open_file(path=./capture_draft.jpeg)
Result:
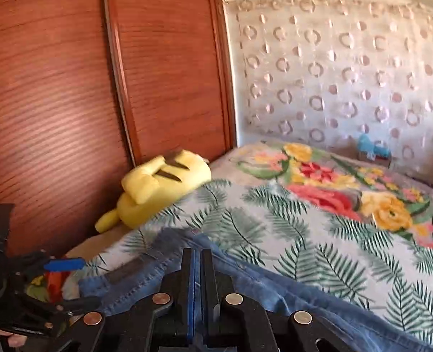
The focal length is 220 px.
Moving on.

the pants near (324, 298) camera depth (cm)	24.2
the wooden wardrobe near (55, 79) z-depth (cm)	58.5
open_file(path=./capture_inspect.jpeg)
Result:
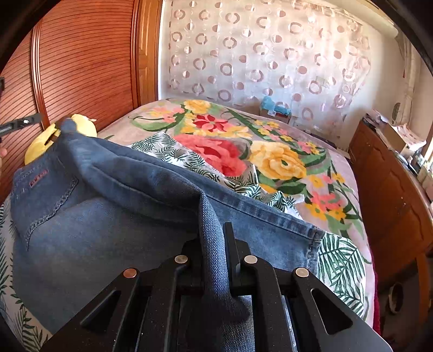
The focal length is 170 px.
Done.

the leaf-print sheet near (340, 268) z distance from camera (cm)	14.9
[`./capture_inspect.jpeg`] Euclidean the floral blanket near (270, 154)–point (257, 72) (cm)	114.9
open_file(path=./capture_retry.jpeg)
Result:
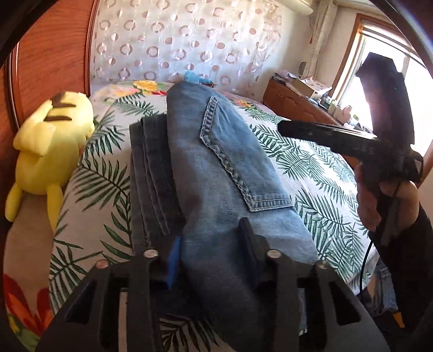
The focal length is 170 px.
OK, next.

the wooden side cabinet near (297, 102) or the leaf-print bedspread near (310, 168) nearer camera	leaf-print bedspread
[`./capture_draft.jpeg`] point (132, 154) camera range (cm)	90.2
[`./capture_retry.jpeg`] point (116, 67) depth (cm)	131.8
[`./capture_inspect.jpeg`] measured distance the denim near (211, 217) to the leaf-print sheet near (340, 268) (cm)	18.7
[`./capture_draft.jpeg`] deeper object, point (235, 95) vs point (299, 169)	point (235, 95)
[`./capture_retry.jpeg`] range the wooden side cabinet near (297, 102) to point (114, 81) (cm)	207.6
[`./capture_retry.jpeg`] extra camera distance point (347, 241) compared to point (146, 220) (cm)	5.8
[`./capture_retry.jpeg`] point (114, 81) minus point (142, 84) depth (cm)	44.2
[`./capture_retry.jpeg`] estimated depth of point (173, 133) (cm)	15.3
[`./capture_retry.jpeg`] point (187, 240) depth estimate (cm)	10.3
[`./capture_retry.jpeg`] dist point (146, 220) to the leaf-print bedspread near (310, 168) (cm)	32.0
